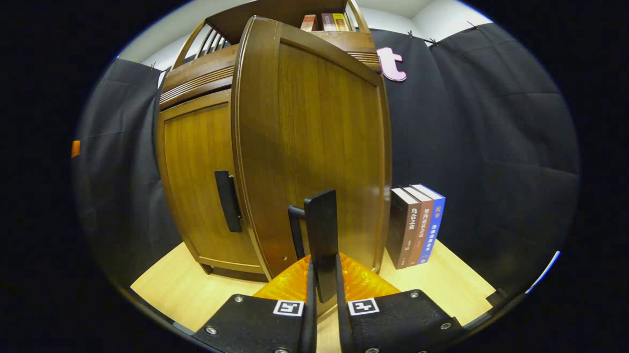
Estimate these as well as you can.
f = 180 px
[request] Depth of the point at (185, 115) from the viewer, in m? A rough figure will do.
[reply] 0.31
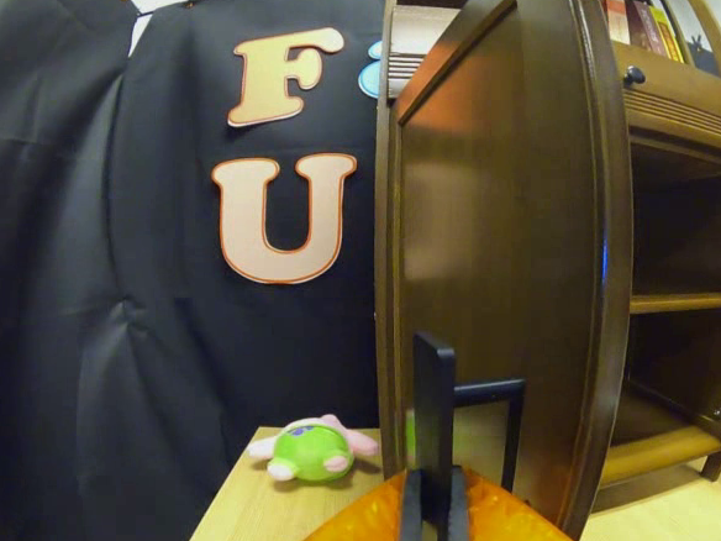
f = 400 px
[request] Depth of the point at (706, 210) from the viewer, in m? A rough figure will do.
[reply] 0.47
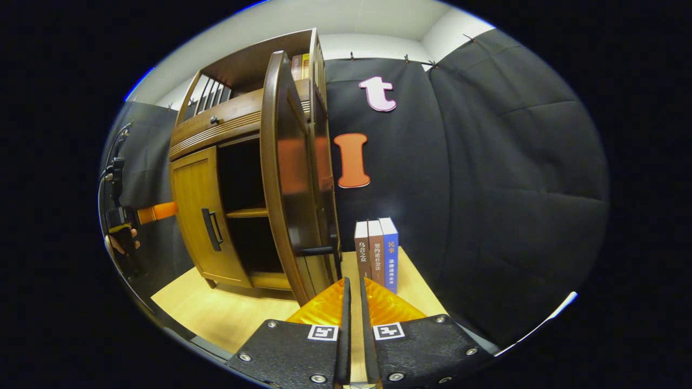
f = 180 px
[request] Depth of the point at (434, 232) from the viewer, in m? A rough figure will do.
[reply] 0.98
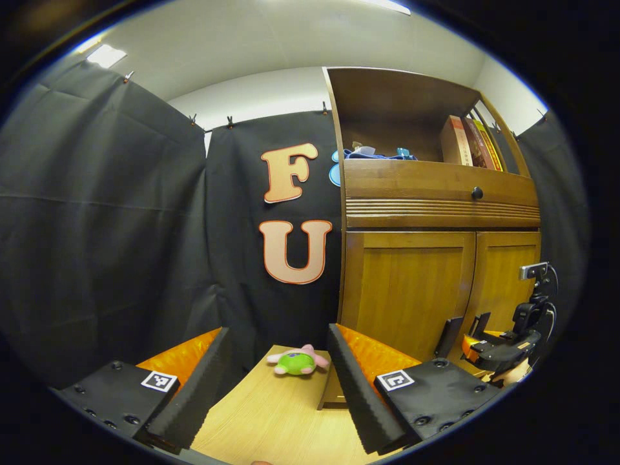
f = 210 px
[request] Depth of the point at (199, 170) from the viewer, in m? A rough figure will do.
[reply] 0.96
